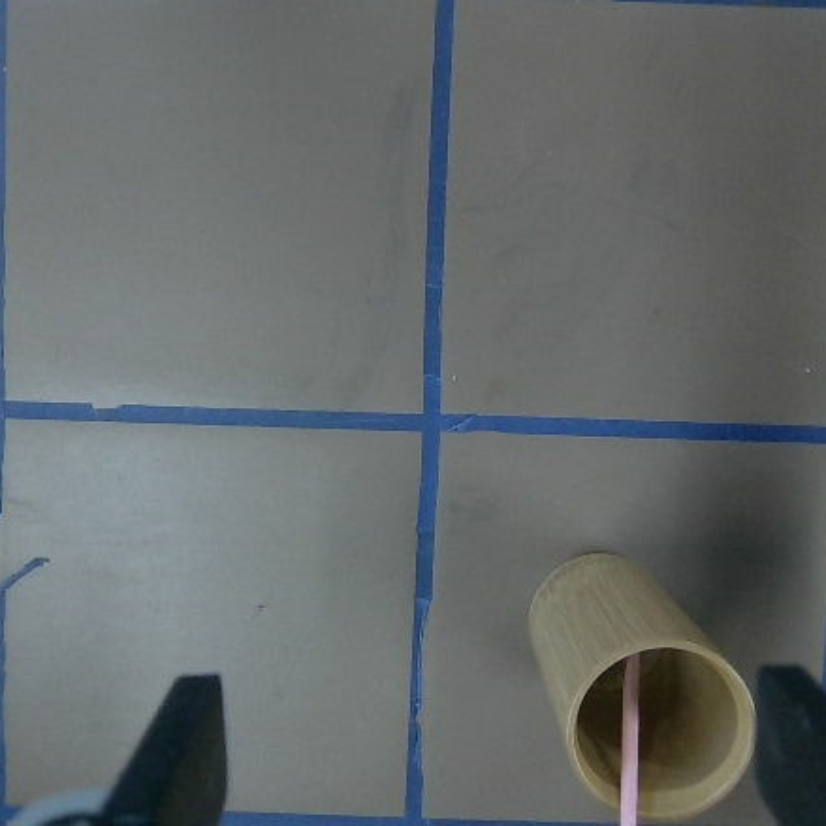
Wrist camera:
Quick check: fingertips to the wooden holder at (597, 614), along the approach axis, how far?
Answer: around 0.249m
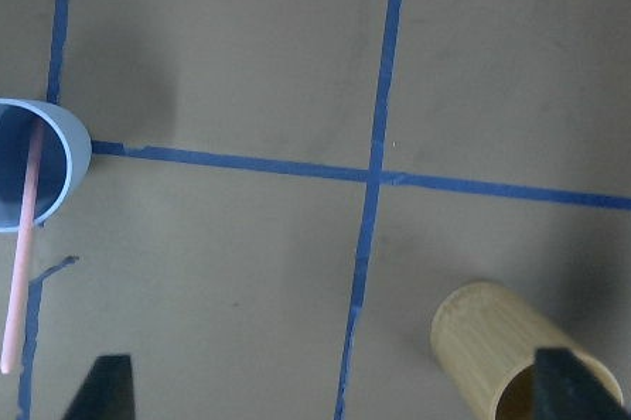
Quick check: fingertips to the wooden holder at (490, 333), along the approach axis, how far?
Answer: around 0.262m
